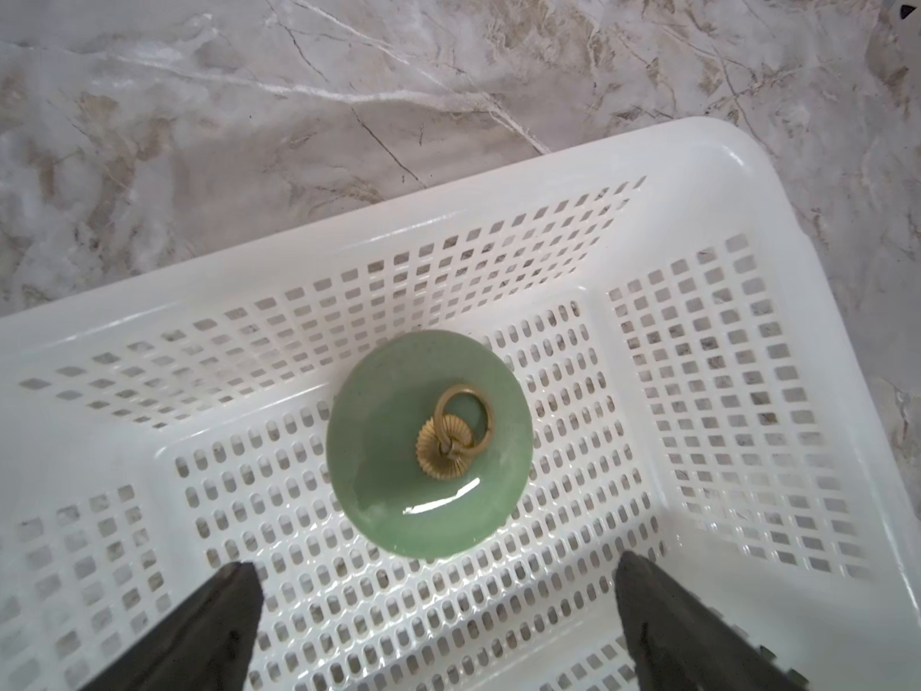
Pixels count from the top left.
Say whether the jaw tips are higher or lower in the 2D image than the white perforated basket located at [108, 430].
lower

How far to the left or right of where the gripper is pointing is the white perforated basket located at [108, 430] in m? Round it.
0.15 m to the left

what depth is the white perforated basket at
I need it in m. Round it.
roughly 0.17 m

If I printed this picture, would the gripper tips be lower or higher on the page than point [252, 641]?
higher

